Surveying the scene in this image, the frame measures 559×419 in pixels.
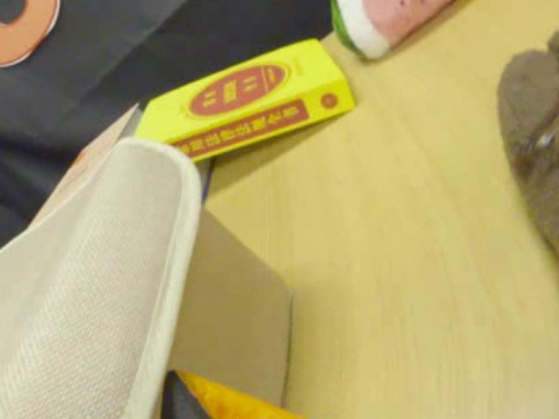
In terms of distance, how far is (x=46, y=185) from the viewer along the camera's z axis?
94.6 cm

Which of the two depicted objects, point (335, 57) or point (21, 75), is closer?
point (335, 57)

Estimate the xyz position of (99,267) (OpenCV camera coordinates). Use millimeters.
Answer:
(-61, 24, 140)

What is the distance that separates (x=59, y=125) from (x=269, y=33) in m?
0.505

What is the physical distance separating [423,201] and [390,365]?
0.448 feet

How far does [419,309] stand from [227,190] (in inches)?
12.86

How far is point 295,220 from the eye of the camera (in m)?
0.396

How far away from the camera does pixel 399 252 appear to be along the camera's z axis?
0.953ft

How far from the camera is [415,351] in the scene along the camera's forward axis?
0.735 ft

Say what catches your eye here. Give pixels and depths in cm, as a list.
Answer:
- flat yellow carton (253,94): 48.9 cm
- beige fabric storage box (239,324): 21.9 cm

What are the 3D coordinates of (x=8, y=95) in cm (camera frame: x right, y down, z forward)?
(-57.2, -29.2, 78.7)

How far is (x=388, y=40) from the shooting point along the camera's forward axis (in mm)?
472

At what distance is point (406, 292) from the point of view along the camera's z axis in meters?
0.262

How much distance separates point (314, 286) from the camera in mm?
316

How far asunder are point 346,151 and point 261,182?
0.371 ft

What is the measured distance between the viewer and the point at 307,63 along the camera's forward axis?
0.504 m

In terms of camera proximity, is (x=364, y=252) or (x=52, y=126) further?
(x=52, y=126)

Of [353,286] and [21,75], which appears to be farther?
[21,75]
